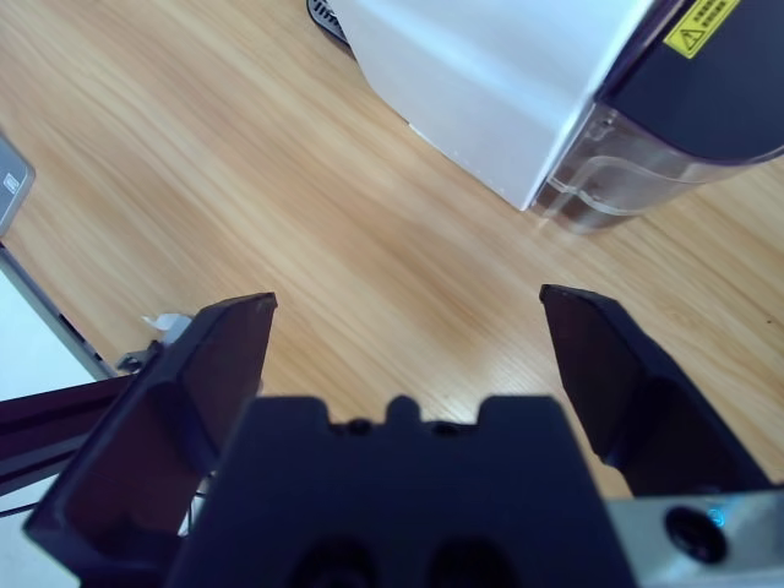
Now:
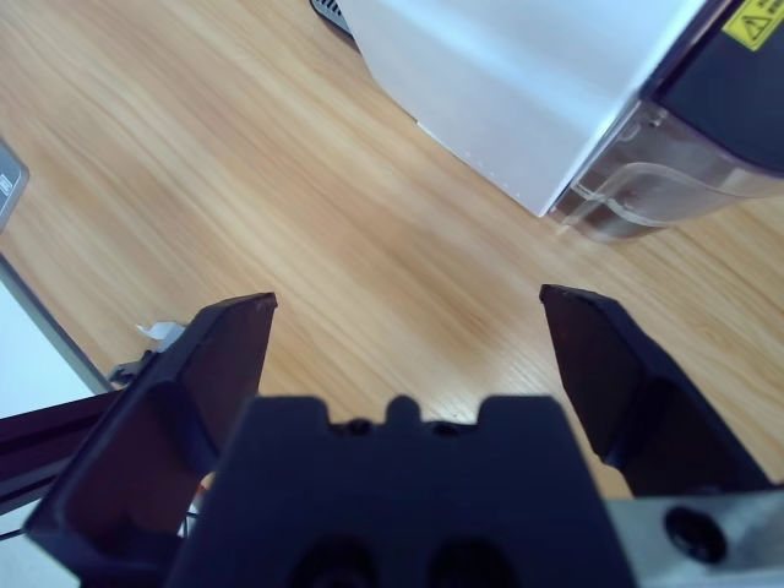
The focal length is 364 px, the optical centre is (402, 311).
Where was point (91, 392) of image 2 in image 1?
[96, 383]
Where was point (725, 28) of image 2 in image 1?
[666, 40]
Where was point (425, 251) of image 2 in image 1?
[417, 244]
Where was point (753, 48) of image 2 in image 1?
[689, 56]
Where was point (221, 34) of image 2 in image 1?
[223, 41]
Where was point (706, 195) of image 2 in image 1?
[657, 183]
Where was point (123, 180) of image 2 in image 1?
[128, 179]
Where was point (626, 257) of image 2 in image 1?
[601, 247]
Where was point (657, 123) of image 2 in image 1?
[609, 121]
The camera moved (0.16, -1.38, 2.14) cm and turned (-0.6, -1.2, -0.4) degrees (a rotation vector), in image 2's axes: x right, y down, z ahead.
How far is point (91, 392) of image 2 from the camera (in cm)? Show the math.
In image 1: (96, 383)
Lens distortion: small
Corrected for the turn = (96, 383) rotated by (0.6, 1.2, 0.4) degrees = (109, 376)
Disparity in x = 109 - 91 = 18 px
Pixels from centre = 109 - 402 = -293 px
Depth = (focal length * move right - pixels from centre * move ahead) / disparity = (364 * 0.16 - (-293) * 2.14) / 18 = (58.24 - (-627.02)) / 18 = 685.26 / 18 = 38.1 cm
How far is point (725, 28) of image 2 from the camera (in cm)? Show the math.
In image 1: (666, 40)
Lens distortion: too large to triangulate
Depth: about 10.7 cm
